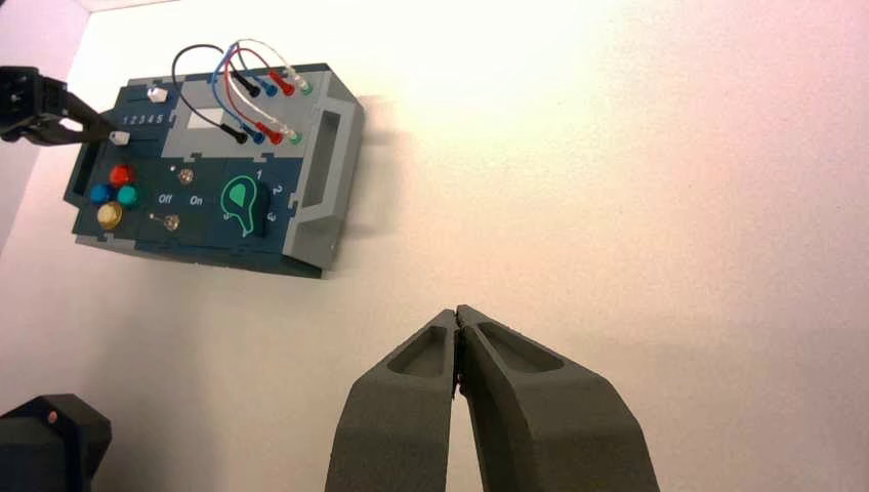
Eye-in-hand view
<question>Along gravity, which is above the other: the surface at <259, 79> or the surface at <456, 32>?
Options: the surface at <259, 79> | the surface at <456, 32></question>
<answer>the surface at <259, 79></answer>
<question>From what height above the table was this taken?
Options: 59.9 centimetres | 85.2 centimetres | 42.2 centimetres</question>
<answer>42.2 centimetres</answer>
